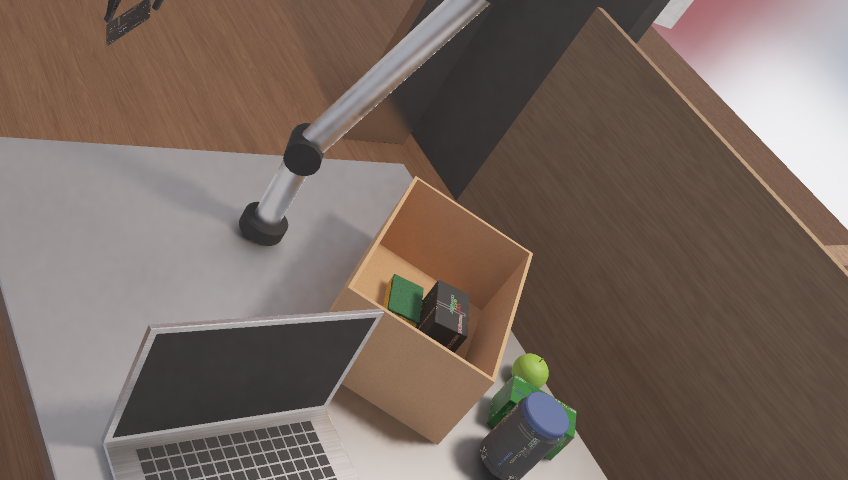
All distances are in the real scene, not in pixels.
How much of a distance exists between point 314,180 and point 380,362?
1.700 feet

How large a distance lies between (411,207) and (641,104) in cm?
54.1

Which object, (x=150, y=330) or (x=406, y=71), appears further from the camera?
(x=406, y=71)

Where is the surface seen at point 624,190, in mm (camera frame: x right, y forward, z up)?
(418, 1808, 103)

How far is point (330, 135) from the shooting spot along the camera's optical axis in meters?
1.374

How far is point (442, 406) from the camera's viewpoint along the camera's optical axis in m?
1.337

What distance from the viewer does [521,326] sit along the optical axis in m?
2.022

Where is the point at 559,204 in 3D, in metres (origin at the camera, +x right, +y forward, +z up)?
(0.303, 1.935, 0.079)

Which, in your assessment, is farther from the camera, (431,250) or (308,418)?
(431,250)

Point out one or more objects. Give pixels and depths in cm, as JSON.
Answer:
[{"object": "sponge", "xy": [404, 299], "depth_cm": 154.4}, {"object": "card", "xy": [128, 21], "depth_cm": 130.2}]

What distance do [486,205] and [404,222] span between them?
1.661ft

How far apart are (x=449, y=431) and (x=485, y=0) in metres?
0.655

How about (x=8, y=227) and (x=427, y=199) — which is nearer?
(x=8, y=227)

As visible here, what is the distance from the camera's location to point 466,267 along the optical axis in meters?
1.649

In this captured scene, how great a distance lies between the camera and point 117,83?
2.673 metres

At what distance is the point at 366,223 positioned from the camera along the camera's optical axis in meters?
1.703

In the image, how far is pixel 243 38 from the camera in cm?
325.0

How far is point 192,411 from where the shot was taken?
112.6 centimetres
